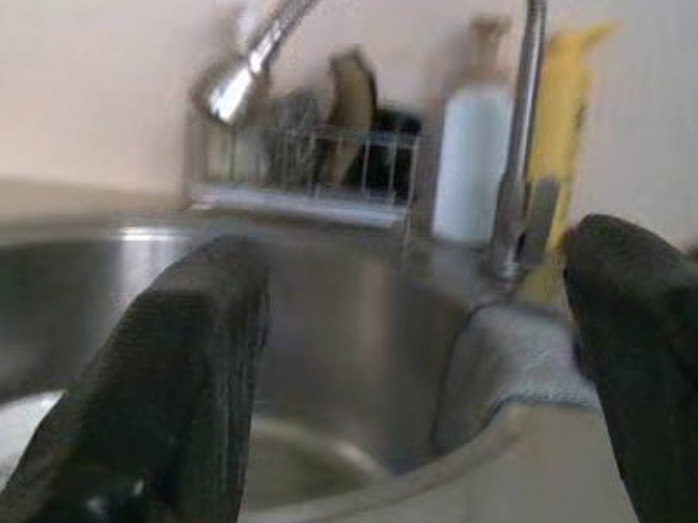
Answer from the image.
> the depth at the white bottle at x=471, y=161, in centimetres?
It's 56.6 cm away.
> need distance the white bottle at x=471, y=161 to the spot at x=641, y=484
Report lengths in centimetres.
It comes to 50.1 cm.
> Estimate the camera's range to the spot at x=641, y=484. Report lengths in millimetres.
Roughly 81 mm.
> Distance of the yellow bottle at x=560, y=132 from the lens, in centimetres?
Estimated at 54.2 cm.
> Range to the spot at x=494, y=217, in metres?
It's 0.571 m away.
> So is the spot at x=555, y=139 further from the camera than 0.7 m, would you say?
no
